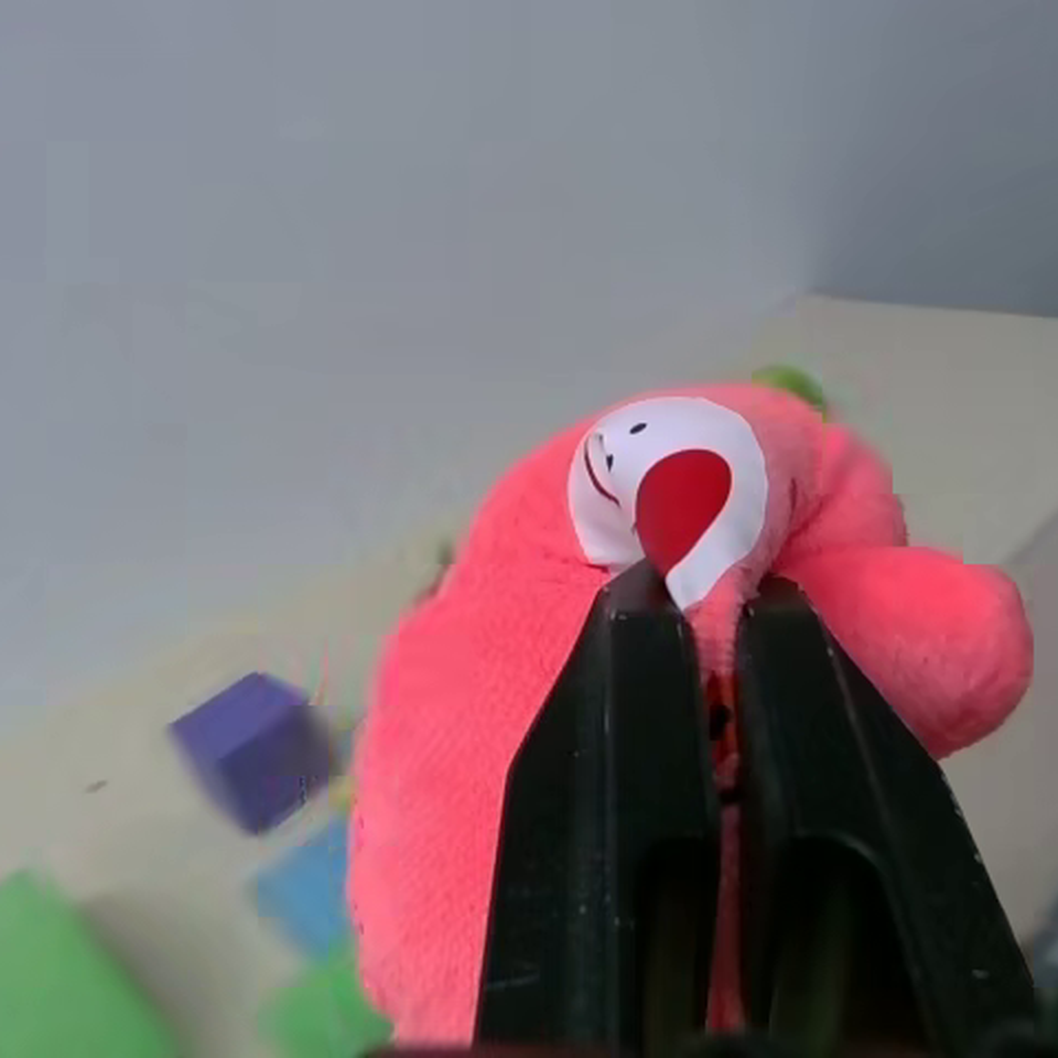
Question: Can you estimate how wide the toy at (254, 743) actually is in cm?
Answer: approximately 5.4cm

